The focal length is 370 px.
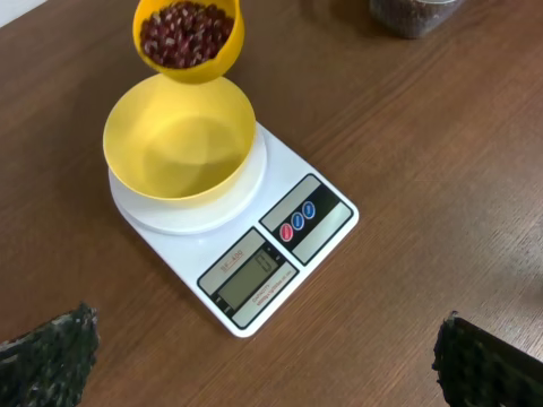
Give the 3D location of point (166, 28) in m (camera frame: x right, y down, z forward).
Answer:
(-0.061, -0.102, 0.213)

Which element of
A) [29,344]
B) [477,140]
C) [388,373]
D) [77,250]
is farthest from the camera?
[477,140]

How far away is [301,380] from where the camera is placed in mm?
291

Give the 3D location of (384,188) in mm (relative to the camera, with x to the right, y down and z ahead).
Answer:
(109, -15, 357)

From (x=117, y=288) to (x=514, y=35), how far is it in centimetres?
51.9

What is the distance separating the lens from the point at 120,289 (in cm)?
32.2

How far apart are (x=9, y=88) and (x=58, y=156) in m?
0.12

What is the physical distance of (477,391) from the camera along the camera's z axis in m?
0.08

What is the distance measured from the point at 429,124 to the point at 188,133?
0.25 metres

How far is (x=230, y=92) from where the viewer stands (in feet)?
1.00

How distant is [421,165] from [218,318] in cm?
24.2

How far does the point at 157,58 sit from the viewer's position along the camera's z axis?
21.0 cm

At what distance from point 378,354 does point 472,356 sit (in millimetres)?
235

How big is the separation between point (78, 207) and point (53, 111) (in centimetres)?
12.6

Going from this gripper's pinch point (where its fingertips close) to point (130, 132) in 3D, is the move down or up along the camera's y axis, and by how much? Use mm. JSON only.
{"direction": "up", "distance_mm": 94}

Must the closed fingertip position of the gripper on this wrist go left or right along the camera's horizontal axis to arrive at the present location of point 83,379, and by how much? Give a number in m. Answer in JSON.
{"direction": "left", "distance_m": 0.046}

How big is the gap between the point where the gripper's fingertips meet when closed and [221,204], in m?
0.22

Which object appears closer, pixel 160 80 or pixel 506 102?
pixel 160 80

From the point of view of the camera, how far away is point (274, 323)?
1.011ft

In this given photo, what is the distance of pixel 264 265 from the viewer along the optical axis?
0.31 metres

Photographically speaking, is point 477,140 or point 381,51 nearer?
point 477,140

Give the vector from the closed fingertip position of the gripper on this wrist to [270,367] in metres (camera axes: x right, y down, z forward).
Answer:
(0.000, 0.099, 0.200)

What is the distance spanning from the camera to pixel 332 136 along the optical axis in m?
0.38

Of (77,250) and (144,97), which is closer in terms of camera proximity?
(144,97)

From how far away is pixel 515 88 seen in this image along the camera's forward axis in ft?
1.32

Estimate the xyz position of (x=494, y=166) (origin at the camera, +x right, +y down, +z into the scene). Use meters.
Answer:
(0.223, -0.037, 0.364)

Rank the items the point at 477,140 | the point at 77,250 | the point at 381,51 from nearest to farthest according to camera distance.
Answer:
the point at 77,250
the point at 477,140
the point at 381,51
